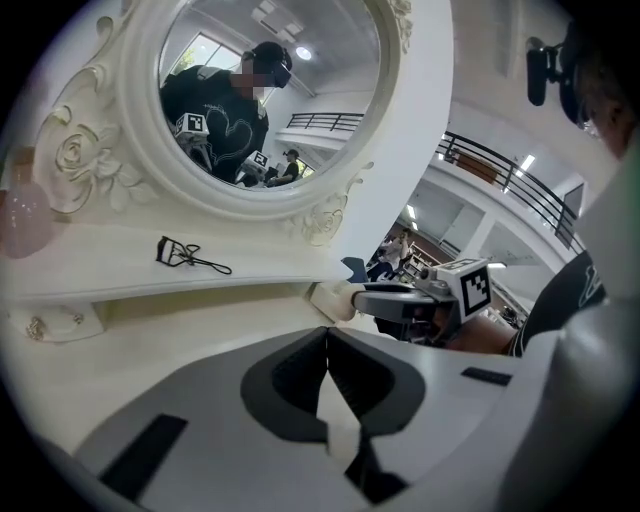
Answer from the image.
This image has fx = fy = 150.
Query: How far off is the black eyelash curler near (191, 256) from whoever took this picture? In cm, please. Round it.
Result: about 16 cm
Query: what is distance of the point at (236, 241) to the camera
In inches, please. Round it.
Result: about 11 in
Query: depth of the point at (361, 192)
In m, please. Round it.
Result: about 0.47 m
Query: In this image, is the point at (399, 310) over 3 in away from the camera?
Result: yes
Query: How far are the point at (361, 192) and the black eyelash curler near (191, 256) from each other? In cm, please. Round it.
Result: about 48 cm
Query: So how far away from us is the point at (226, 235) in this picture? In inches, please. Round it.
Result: about 10 in
